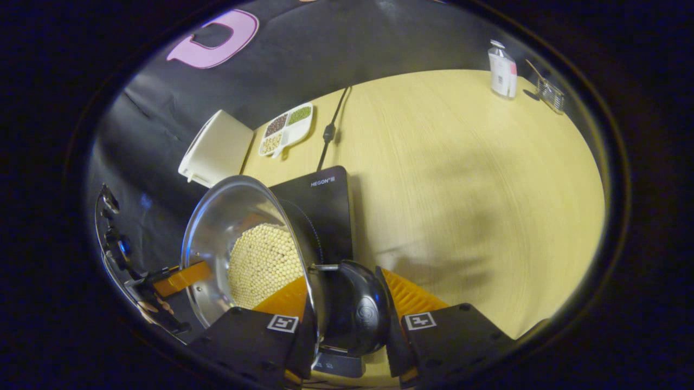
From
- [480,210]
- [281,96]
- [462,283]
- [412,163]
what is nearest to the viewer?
[462,283]

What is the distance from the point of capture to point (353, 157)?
0.895 feet

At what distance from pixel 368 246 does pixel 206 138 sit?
1.464 feet

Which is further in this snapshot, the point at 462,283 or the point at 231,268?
the point at 231,268

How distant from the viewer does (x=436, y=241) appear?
0.179m

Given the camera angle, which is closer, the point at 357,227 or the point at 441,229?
the point at 441,229

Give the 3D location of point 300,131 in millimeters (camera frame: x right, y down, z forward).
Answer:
(-101, -163, 333)

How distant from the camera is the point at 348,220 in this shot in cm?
17.6

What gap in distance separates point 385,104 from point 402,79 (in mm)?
129

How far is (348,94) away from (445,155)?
29.8 cm

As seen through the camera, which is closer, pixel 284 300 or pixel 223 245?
pixel 284 300

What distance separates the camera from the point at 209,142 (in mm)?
302

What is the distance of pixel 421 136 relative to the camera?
0.780ft

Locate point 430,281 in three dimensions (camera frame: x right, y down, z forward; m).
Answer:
(0.094, 0.106, 0.162)

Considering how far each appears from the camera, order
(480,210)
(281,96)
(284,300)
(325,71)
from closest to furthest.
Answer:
(284,300), (480,210), (325,71), (281,96)

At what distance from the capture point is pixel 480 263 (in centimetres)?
14.2

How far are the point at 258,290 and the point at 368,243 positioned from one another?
0.580 feet

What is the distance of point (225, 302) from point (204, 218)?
0.167 meters

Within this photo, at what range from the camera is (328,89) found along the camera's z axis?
1.196 feet

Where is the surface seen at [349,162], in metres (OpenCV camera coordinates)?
(0.003, -0.067, 0.272)

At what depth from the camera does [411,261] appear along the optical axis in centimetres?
18.1

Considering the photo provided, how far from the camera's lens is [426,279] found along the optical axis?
16.4 centimetres

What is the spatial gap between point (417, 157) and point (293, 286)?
9.11 inches
